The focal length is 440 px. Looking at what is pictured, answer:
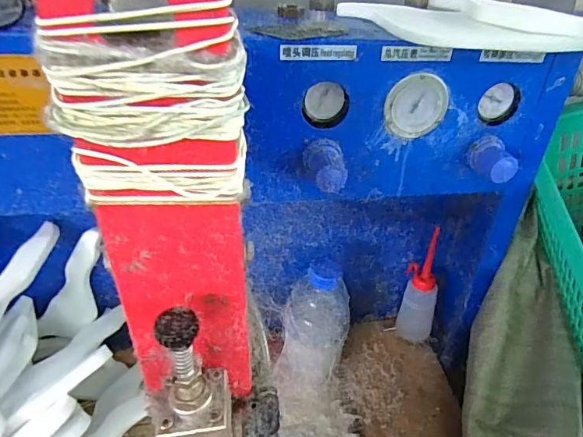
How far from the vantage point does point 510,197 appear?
0.46 meters

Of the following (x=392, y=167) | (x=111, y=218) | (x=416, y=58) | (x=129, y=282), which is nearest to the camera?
(x=111, y=218)

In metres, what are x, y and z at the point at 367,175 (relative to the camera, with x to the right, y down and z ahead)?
(0.073, -0.041, 0.417)

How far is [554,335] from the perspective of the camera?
462mm

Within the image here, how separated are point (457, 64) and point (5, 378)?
20.84 inches

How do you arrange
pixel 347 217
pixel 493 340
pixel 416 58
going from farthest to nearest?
pixel 347 217, pixel 493 340, pixel 416 58

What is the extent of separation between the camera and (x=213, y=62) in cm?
15.1

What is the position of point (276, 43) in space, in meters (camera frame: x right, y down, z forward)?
(-0.011, -0.135, 0.340)

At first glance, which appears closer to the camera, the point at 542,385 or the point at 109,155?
the point at 109,155

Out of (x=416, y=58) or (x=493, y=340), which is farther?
(x=493, y=340)

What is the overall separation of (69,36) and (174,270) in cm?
10.3

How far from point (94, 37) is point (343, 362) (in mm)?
549

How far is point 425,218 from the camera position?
593 millimetres

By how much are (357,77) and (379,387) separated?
0.42 meters

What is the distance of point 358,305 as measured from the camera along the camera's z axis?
66.6 cm

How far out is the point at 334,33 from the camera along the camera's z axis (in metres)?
0.35

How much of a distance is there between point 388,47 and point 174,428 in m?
0.31

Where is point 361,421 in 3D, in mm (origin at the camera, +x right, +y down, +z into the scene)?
(89, 256, 550)

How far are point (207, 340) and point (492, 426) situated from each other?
1.202 feet

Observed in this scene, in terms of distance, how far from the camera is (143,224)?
189 millimetres

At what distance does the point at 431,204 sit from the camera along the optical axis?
58.3cm

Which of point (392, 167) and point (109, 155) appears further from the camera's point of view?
point (392, 167)

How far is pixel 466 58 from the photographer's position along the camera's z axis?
0.36 meters
